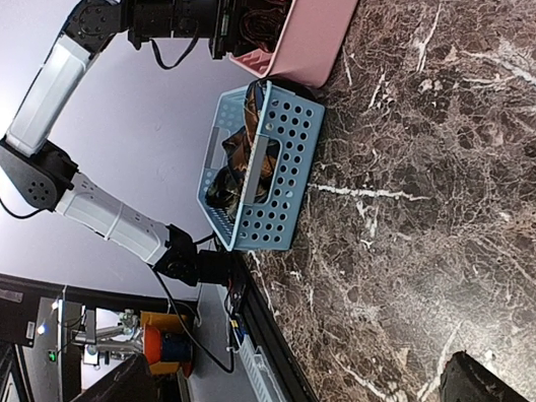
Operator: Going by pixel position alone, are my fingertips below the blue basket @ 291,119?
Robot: yes
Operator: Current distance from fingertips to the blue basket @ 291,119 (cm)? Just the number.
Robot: 34.4
